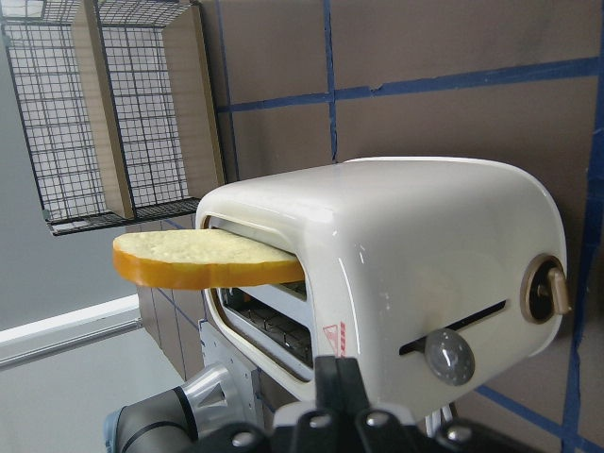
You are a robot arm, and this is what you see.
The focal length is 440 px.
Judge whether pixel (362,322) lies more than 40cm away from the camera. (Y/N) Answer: N
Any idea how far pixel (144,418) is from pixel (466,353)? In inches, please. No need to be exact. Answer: 27
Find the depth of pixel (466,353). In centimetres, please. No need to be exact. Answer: 18
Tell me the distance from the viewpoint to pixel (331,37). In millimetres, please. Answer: 414
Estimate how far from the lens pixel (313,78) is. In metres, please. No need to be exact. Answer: 0.45
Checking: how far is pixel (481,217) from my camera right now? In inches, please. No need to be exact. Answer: 9
